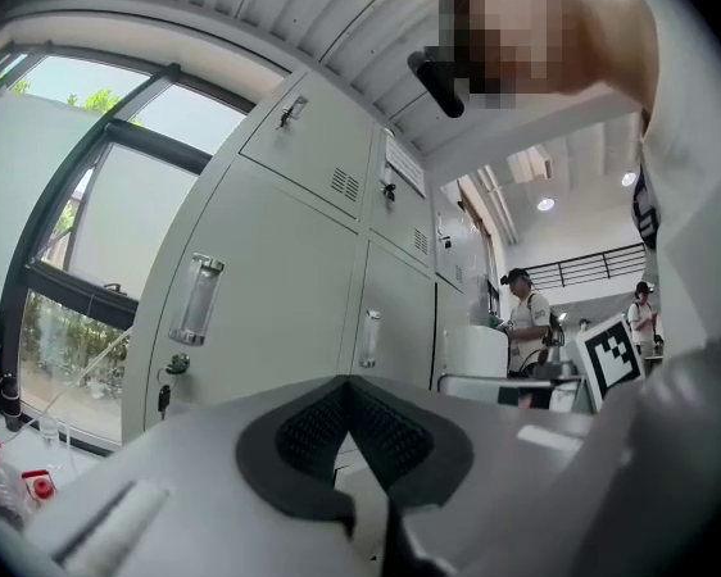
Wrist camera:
What is the true 3D distance from the surface at column 481, row 207 to the surface at column 457, row 231? A rough figure will do. Roughly 5.5m.
For the surface at column 448, row 325 and the surface at column 457, row 231, which is farther from the camera? The surface at column 457, row 231.
Is the surface at column 481, row 207 more in the foreground than the surface at column 391, row 123? No.
